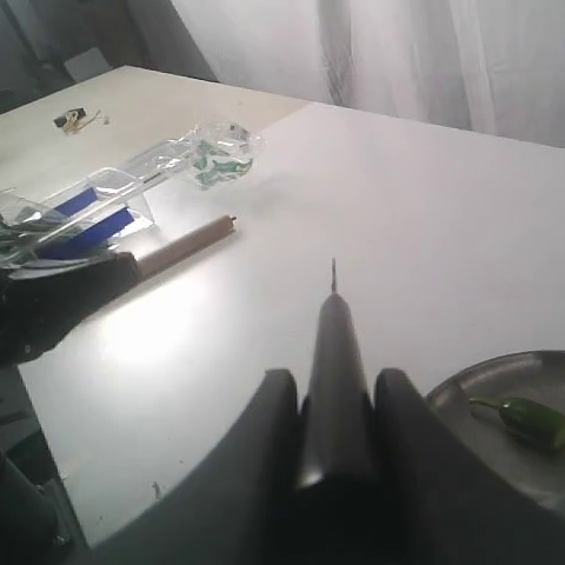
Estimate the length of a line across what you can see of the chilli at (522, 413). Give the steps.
True size ≈ 2.9 cm
Endpoints: (513, 433), (529, 400)
Size in the image = √((529 - 513)² + (433 - 400)²) = 37 px
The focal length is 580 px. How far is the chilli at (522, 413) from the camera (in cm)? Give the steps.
Distance from the camera = focal length · true size / size in the image = 580 · 2.9 / 37 = 45.5 cm
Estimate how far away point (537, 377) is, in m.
0.514
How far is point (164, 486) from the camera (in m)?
0.544
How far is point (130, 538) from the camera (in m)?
0.061
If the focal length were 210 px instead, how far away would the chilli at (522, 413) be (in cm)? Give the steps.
Distance from the camera = focal length · true size / size in the image = 210 · 2.9 / 37 = 16.5 cm
